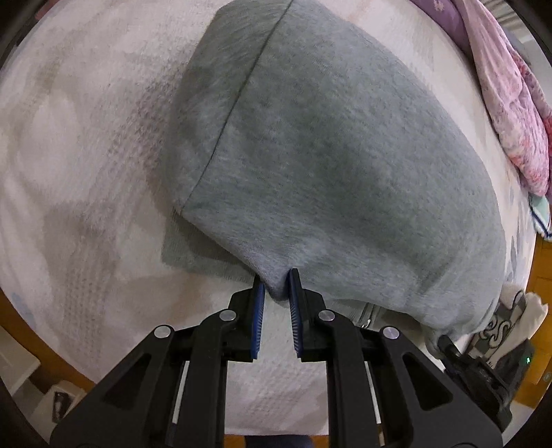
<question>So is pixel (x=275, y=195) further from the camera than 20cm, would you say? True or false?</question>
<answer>False</answer>
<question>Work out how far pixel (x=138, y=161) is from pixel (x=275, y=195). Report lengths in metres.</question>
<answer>0.128m</answer>
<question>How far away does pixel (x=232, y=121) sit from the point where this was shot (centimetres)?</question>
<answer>10.5cm</answer>
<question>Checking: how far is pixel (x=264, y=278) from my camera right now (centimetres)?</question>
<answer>12.3cm</answer>
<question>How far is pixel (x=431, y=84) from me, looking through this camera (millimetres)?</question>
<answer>216mm</answer>
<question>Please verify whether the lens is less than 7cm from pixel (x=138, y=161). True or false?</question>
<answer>False</answer>
